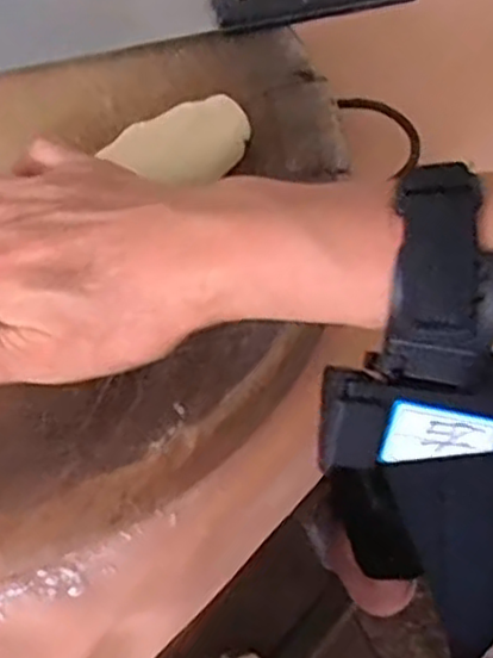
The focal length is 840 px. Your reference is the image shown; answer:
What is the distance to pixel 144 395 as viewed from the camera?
1.080 ft

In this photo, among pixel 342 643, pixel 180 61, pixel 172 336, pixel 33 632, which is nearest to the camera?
pixel 172 336

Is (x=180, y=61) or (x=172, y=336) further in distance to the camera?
(x=180, y=61)

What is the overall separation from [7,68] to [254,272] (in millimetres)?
228

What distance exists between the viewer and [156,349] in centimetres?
28.6

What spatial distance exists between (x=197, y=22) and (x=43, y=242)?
0.637 feet

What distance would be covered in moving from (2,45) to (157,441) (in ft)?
0.772

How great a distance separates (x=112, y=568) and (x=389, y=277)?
163 mm

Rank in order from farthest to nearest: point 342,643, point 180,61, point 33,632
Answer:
point 342,643
point 180,61
point 33,632

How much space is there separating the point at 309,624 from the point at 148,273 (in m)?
0.829

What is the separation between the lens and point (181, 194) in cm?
29.0

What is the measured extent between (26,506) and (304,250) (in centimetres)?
13.8

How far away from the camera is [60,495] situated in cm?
31.2

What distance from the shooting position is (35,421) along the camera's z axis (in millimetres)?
328

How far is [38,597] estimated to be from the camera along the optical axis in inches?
13.06

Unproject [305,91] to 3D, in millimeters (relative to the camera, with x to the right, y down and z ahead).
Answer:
(29, -116, 404)

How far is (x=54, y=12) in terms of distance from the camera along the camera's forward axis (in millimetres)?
440

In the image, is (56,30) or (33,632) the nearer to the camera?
(33,632)

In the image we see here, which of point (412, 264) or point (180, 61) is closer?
point (412, 264)

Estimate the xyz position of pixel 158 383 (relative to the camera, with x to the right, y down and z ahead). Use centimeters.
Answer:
(-3.3, 2.1, 33.1)

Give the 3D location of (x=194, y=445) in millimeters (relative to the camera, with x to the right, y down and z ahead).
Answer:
(-19, 44, 322)

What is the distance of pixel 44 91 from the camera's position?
41.8 centimetres

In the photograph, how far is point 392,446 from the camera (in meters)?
0.289
